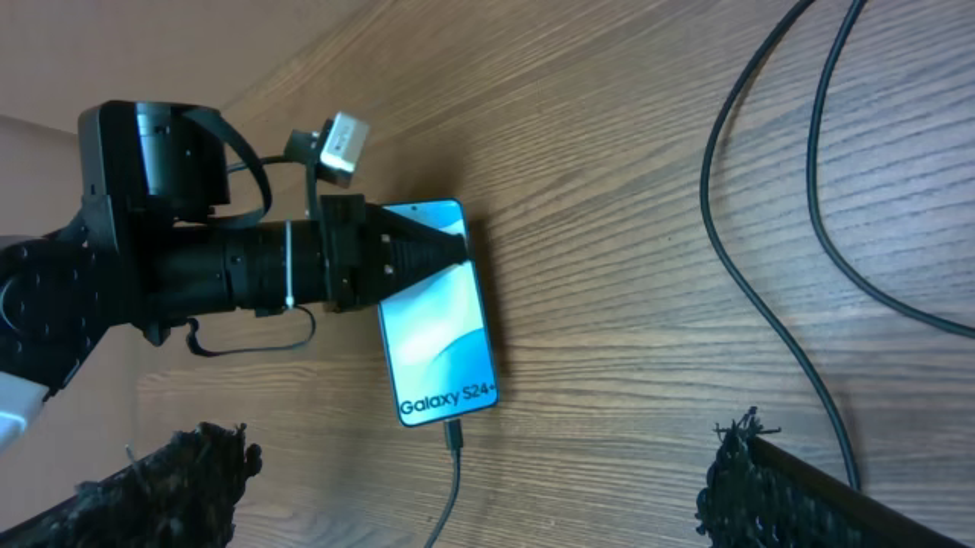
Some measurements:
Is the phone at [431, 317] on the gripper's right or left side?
Left.

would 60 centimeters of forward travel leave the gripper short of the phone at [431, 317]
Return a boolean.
False

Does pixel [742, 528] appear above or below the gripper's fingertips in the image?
Below.

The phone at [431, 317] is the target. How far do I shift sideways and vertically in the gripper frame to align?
Left 3.8 centimeters; down 10.6 centimeters.

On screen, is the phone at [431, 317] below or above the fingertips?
Above.

